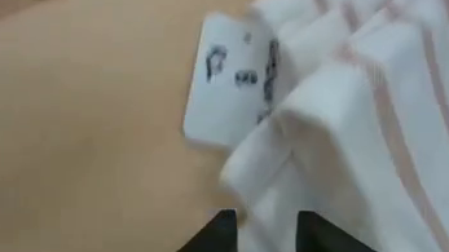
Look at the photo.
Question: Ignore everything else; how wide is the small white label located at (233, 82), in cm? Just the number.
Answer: 3.0

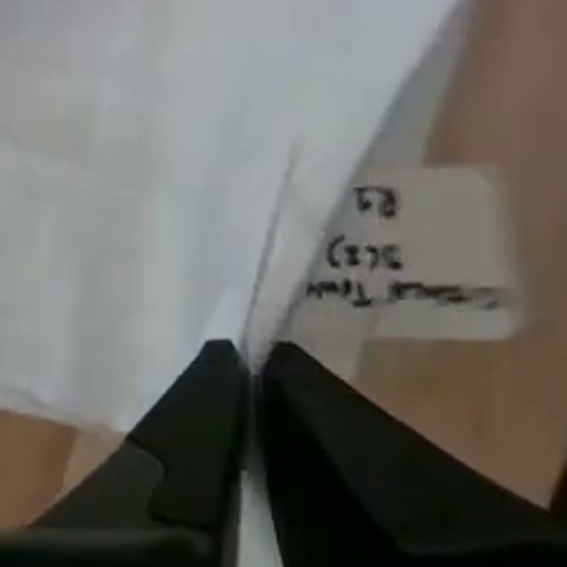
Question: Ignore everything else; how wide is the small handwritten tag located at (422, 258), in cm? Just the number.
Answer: 5.8

